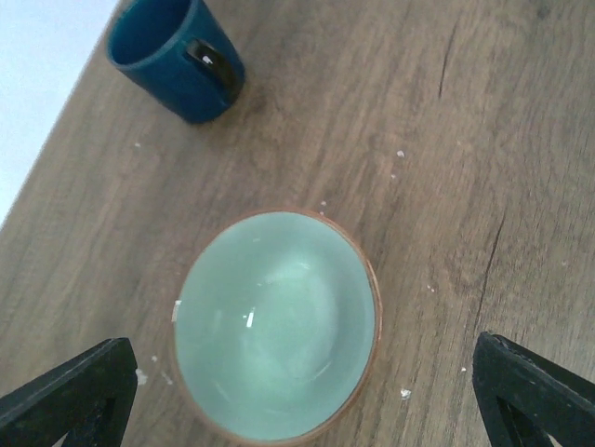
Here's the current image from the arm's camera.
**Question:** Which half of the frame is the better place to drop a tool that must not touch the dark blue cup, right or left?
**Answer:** Right

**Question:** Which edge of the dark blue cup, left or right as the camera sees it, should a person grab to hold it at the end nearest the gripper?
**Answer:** Right

